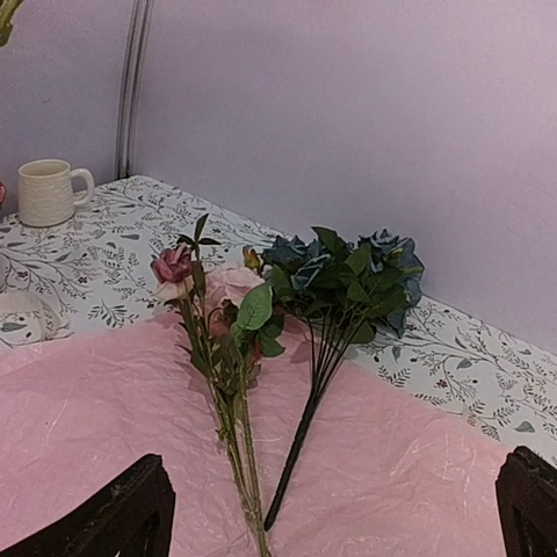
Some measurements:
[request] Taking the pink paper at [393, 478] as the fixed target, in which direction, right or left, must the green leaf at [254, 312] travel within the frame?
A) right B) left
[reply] A
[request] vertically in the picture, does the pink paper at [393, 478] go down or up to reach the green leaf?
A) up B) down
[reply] A
